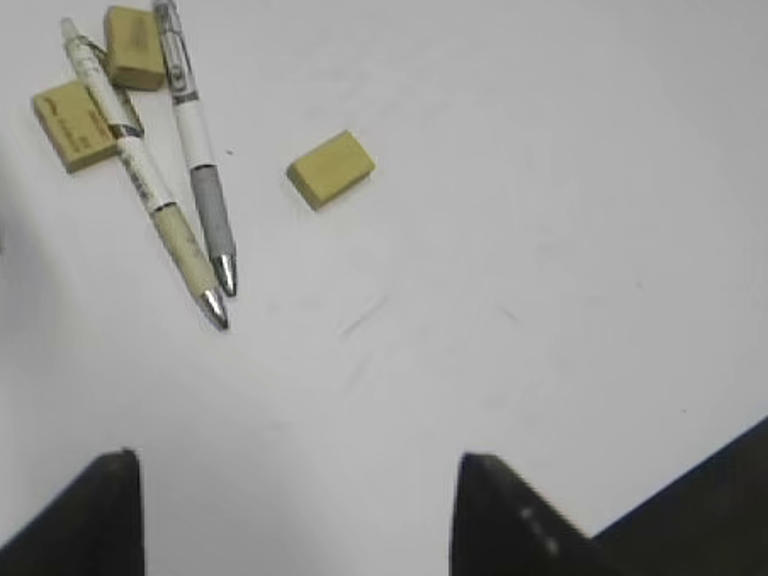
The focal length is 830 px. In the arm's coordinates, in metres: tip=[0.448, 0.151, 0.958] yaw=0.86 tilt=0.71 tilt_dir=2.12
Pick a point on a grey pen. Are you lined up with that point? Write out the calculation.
Grey pen: pixel (179, 65)
Going straight down, the gripper lands at: (153, 542)
Offset right in the picture ≈ 0.002 m
Offset up in the picture ≈ 0.191 m
Picture right, in the arm's axes = (cos(yaw), sin(yaw)) = (cos(0.86), sin(0.86)) = (0.652, 0.758)
Picture up, in the arm's axes = (-sin(yaw), cos(yaw)) = (-0.758, 0.652)
Move = offset right × picture right + offset up × picture up = 0.002 × (0.652, 0.758) + 0.191 × (-0.758, 0.652) = (-0.143, 0.126) m
New position = tip + move = (0.448, 0.151) + (-0.143, 0.126) = (0.305, 0.277) m
Distance to move = √((-0.143)² + 0.126²) = 0.191 m
Lined up (within 0.02 m)? 0.191 ≥ 0.02, so no
